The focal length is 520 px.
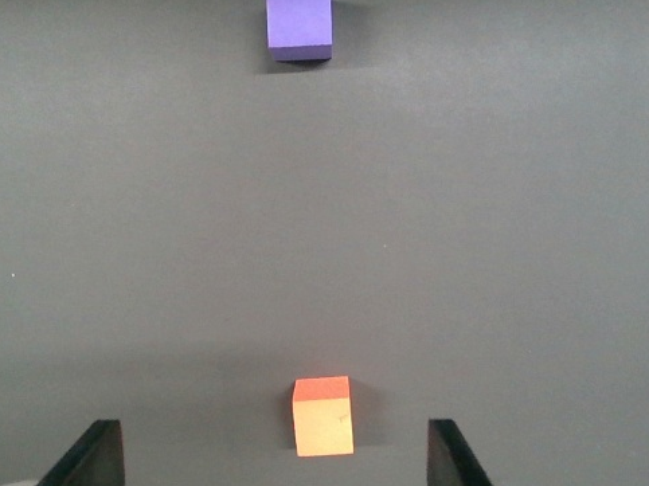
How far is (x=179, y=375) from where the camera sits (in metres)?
0.599

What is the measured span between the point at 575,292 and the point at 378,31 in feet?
1.164

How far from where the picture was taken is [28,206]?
0.578 m

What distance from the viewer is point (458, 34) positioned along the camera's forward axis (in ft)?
1.812

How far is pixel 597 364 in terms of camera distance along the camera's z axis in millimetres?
592

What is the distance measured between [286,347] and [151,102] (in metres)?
0.312

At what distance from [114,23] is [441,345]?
0.505 meters

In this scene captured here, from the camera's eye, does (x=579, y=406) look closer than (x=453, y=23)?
No

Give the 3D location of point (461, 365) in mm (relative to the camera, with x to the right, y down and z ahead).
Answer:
(155, 140, 594)

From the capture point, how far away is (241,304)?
0.588 meters

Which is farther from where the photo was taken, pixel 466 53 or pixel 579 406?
pixel 579 406

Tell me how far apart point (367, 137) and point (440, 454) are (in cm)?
46.1

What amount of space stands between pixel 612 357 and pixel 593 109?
274 mm

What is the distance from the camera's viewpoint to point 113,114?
565 mm

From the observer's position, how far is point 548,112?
1.840ft

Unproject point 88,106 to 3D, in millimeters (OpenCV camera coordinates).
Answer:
(-262, -151, 564)

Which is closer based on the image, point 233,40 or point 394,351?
point 233,40

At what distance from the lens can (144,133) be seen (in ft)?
1.860

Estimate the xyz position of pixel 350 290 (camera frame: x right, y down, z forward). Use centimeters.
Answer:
(2.8, 5.4, 58.5)

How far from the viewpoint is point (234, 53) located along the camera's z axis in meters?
0.556

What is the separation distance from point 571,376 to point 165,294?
0.470 metres
